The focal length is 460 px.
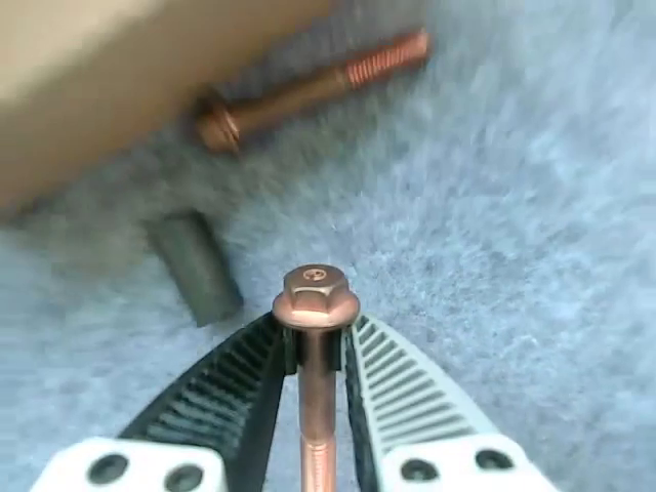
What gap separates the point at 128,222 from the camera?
15.3 centimetres

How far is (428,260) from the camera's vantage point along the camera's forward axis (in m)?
0.147

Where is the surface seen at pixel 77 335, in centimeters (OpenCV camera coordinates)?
(-8.6, 3.1, 15.9)

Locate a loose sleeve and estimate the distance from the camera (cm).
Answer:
(196, 264), 13.9 cm

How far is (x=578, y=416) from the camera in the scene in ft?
0.493

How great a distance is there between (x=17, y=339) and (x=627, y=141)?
0.682 feet

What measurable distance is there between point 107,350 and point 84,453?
0.311 ft

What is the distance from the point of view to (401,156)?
0.143 metres

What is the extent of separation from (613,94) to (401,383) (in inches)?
4.28

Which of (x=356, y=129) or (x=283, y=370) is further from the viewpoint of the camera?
(x=356, y=129)

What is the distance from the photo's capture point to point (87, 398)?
0.530ft

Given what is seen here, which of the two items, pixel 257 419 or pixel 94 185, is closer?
pixel 257 419

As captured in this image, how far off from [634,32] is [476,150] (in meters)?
0.055

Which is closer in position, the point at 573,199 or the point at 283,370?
the point at 283,370

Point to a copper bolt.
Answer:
(316, 299)

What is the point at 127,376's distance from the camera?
15.9 cm

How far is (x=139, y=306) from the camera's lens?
0.156 meters

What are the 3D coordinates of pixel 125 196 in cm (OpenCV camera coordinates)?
(-6.6, -1.6, 15.2)

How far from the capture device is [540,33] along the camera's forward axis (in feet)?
0.439
